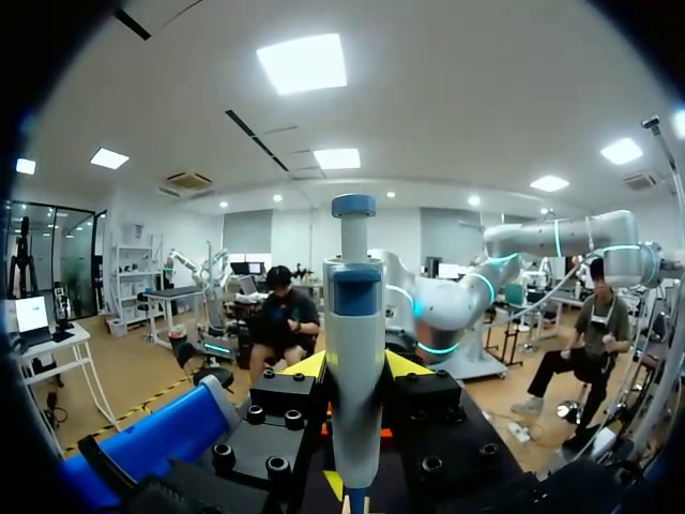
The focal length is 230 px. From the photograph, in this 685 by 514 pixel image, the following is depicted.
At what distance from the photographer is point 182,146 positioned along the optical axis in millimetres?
1903

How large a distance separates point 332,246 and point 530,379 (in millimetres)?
4723

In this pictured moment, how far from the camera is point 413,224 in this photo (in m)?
5.332

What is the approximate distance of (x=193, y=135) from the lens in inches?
69.72

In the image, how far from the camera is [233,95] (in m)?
1.350

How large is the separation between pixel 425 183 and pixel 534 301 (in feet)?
8.674

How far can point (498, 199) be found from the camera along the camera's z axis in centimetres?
408.6

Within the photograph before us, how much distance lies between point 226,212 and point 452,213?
6.015m

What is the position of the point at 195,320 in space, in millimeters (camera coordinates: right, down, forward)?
(-2880, 955, 3333)

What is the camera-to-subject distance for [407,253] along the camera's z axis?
5344 mm

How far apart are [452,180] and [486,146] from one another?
1376mm

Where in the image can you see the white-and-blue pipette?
[353,311]

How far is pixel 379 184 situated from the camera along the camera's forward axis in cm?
388.8

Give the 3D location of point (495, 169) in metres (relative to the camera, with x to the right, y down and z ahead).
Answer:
(2.233, -1.557, 2.840)

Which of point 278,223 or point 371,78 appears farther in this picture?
point 278,223

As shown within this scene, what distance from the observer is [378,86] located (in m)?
1.462

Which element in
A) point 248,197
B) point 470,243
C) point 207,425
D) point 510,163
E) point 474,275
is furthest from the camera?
point 470,243

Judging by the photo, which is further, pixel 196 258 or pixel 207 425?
pixel 196 258
